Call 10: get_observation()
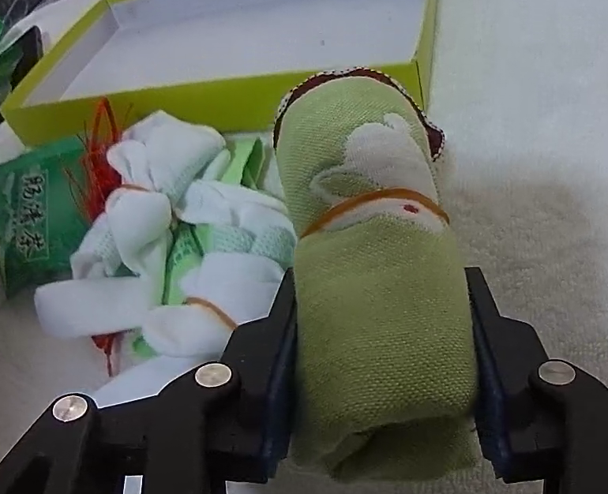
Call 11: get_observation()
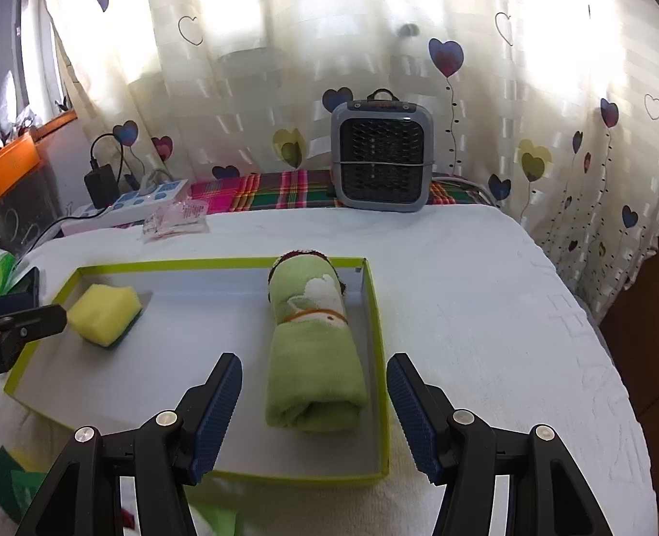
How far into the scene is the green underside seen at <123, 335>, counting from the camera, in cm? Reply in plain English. It's about 19.5 centimetres away.
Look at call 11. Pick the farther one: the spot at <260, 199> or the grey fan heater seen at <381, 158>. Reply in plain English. It would be the spot at <260, 199>.
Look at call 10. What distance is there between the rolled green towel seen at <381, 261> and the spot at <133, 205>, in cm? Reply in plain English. About 10.5 centimetres, straight-line.
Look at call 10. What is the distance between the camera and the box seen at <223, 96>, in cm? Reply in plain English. Close to 21.4 centimetres.
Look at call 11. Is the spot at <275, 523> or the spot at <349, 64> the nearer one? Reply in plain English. Going with the spot at <275, 523>.
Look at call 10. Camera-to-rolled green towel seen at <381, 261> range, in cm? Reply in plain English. 9.9 centimetres from the camera.
